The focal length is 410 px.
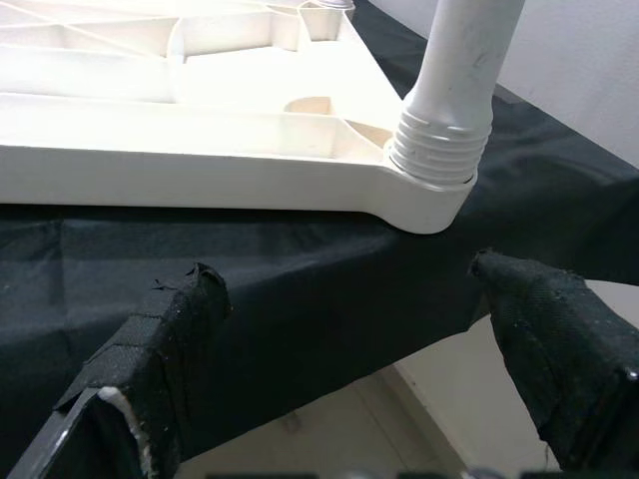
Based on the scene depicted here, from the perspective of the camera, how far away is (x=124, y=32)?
28.8 centimetres

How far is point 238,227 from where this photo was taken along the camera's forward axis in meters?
0.193

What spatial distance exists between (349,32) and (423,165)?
0.709 ft

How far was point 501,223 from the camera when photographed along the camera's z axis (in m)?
0.237

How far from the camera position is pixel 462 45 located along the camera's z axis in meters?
0.173

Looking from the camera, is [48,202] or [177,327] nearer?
[177,327]

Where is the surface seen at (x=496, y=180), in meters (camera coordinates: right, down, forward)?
(0.113, -0.038, 0.260)

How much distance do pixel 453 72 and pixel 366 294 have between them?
11.5cm

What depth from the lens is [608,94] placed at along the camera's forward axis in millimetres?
404

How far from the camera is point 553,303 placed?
0.248ft

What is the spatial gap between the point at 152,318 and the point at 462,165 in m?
0.170

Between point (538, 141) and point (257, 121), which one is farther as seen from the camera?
point (538, 141)

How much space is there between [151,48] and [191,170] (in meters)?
0.173

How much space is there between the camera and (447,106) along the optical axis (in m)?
0.189

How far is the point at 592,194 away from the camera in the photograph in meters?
0.275

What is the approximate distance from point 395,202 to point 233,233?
0.082 metres

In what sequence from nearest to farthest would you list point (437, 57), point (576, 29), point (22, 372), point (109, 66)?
point (22, 372) < point (437, 57) < point (109, 66) < point (576, 29)

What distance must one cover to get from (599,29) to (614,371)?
46.6 cm

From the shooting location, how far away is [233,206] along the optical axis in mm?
198

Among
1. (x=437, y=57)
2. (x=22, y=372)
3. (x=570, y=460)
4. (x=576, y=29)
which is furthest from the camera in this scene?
(x=576, y=29)

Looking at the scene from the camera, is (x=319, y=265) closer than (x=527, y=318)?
No

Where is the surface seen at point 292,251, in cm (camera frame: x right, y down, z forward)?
(-1.4, 0.6, 18.8)

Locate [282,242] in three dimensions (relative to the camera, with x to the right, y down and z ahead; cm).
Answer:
(-1.9, 0.2, 19.1)
